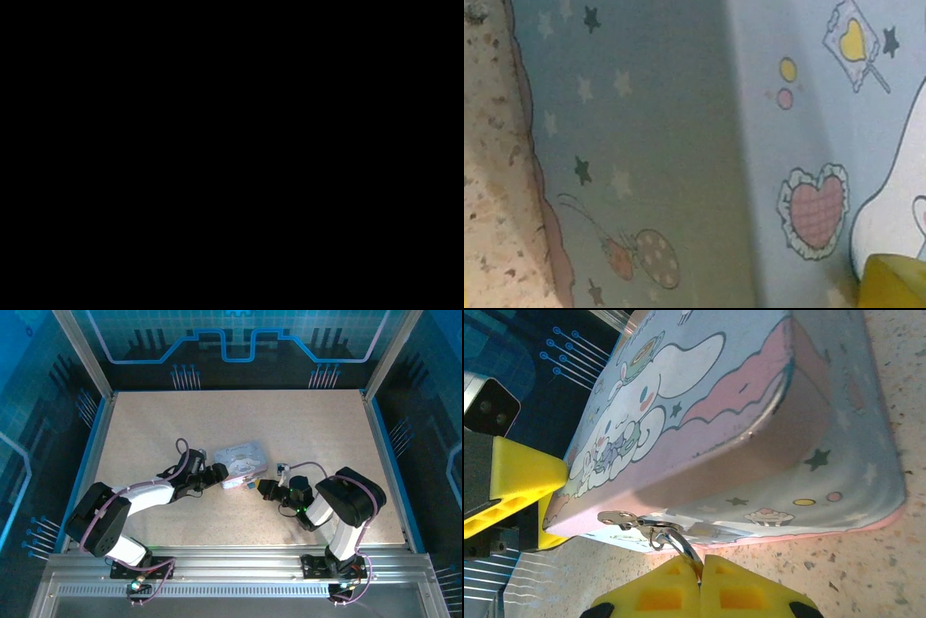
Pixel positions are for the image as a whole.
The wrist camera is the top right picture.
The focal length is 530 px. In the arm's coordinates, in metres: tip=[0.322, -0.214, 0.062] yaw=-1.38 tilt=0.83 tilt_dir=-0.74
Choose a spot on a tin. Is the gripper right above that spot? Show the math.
Tin: at (760, 34)
Going straight down, the gripper lands at: (657, 281)
Gap right in the image ~ 0.000 m
Gap up in the image ~ 0.042 m
Image right, in the arm's axes = (cos(yaw), sin(yaw)) = (cos(-1.38), sin(-1.38)) = (0.190, -0.982)
Image up, in the arm's axes = (-sin(yaw), cos(yaw)) = (0.982, 0.190)
Move = gap right * image right + gap up * image up = 0.000 * (0.190, -0.982) + 0.042 * (0.982, 0.190) = (0.041, 0.008) m
New position = tip + move = (0.322, -0.214) + (0.041, 0.008) = (0.363, -0.206) m
Length of the move = sqrt(0.041**2 + 0.008**2) = 0.042 m
Lined up (within 0.02 m)? 0.042 >= 0.02, so no
